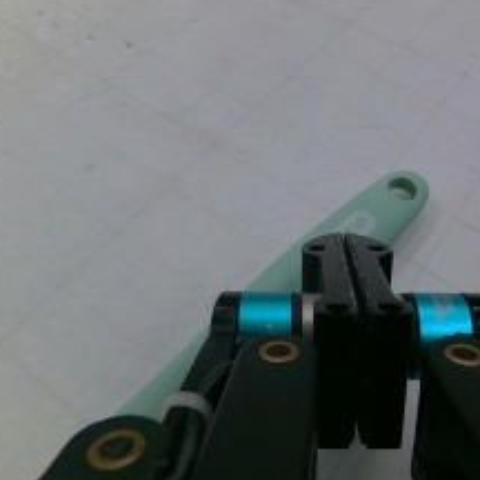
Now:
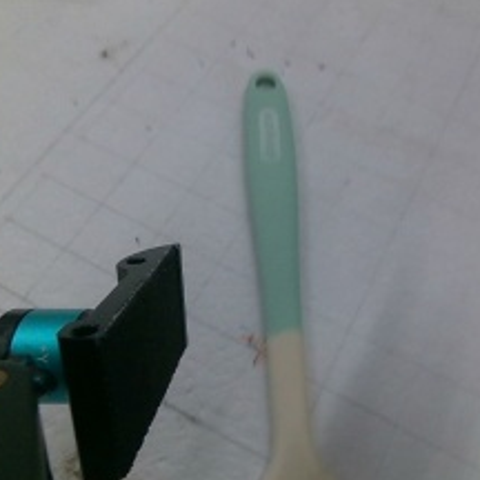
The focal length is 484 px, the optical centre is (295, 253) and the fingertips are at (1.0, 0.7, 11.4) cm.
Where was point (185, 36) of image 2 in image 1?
out of view
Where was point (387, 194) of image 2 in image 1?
[132, 186]
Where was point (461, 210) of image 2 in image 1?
[217, 215]
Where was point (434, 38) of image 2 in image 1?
[275, 27]
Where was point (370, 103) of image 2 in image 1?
[164, 85]
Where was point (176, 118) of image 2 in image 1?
out of view
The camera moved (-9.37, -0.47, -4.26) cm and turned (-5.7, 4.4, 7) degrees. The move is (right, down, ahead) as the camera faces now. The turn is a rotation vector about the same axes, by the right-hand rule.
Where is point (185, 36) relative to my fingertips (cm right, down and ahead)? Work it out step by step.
In image 1: out of view, so can't triangulate
Depth by eye ≈ 20.5 cm
Right of the camera = (x − centre x) × depth / focal length = (185 − 295) × 20.5 / 484 = -4.7 cm
Down from the camera = (y − centre y) × depth / focal length = (36 − 253) × 20.5 / 484 = -9.2 cm
Offset = (right, down, depth) − fingertips = (-4.7, -9.2, 20.5) − (1.0, 0.7, 11.4) = (-5.7, -9.9, 9.1) cm
Would the fingertips close on that exact spot? no
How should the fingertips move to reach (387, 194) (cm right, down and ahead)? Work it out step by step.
In image 1: (132, 186)
Lens distortion: small
Corrected for the turn = (132, 186) rotated by (5.7, -4.4, -7) degrees = (76, 157)
Parallax in x = 76 − 387 = -311 px
Pixels from centre = 76 − 295 = -219 px
Depth = (focal length × move right − pixels from centre × move ahead) / parallax = (484 × (-9.37) − (-219) × (-4.26)) / (-311) = (-4535.08 − 932.94) / (-311) = -5468.02 / (-311) = 17.6 cm
Right of the camera = (x − centre x) × depth / focal length = (387 − 295) × 17.6 / 484 = 3.3 cm
Down from the camera = (y − centre y) × depth / focal length = (194 − 253) × 17.6 / 484 = -2.1 cm
Offset = (right, down, depth) − fingertips = (3.3, -2.1, 17.6) − (1.0, 0.7, 11.4) = (2.3, -2.8, 6.2) cm
Would the fingertips close on that exact spot? no
